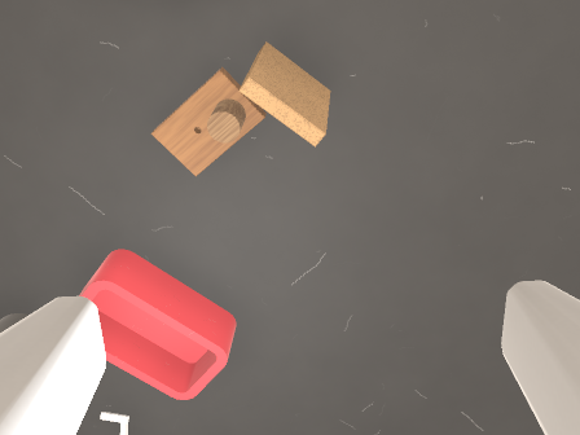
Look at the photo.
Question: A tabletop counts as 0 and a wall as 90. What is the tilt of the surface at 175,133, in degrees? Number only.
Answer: 0

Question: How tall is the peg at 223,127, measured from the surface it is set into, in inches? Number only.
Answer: 1

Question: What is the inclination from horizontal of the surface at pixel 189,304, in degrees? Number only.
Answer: 90

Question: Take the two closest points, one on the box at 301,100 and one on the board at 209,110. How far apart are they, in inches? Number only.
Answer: 1

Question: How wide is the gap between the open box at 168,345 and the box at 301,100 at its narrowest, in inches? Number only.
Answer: 7

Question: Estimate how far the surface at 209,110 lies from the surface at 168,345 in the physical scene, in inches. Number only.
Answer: 8

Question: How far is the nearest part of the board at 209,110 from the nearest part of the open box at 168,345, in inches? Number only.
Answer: 4

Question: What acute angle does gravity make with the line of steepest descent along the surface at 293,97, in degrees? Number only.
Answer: 0

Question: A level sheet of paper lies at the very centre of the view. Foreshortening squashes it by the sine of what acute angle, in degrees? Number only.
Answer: 60

